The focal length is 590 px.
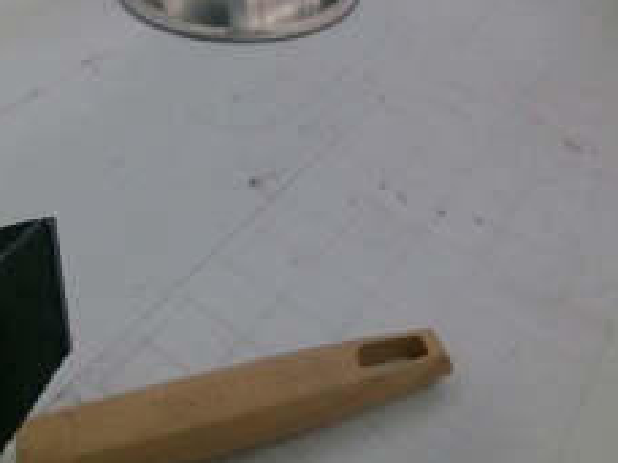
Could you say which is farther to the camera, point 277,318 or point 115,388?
point 277,318

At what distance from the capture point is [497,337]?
196 millimetres

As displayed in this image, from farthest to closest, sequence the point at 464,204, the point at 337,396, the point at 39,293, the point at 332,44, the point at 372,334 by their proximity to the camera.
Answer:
the point at 332,44 > the point at 464,204 > the point at 372,334 > the point at 337,396 > the point at 39,293

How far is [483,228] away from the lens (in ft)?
0.753

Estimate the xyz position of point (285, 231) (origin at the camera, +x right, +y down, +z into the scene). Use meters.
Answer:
(-0.009, 0.000, 0.219)

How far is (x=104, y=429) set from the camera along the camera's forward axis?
0.470 feet

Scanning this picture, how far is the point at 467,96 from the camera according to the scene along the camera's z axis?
0.292 m

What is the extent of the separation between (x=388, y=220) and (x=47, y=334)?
6.21 inches

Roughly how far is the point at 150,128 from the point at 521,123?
17.2 centimetres

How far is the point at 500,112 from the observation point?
0.933ft

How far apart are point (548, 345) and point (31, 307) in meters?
0.165

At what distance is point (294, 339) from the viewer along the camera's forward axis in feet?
0.616

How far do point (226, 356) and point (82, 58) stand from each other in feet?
0.601

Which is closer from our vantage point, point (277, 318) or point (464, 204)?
point (277, 318)

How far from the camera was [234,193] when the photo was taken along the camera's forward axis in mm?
230

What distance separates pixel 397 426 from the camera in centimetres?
17.2

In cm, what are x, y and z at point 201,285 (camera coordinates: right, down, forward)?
(-3.6, 1.8, 19.9)

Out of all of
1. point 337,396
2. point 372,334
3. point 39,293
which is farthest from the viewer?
point 372,334

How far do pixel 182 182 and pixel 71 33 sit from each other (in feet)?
0.427

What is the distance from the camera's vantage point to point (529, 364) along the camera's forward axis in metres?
0.190

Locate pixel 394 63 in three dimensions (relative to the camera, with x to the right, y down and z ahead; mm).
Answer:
(44, -88, 305)

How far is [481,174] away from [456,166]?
0.011 m

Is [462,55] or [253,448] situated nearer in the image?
[253,448]
